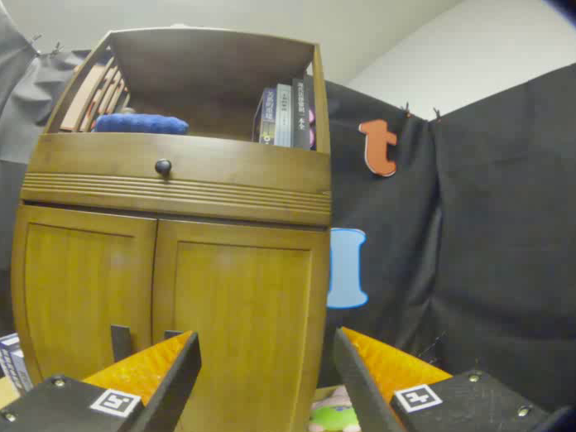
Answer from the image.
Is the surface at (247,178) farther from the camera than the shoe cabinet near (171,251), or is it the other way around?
It would be the surface at (247,178).

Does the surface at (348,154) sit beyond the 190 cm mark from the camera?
no

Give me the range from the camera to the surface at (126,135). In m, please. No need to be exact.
Depth: 0.37 m.

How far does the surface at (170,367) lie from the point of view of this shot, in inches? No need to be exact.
Approximately 4 in.

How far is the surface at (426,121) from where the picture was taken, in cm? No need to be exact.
About 129 cm.

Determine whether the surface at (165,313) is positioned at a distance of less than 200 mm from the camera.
no

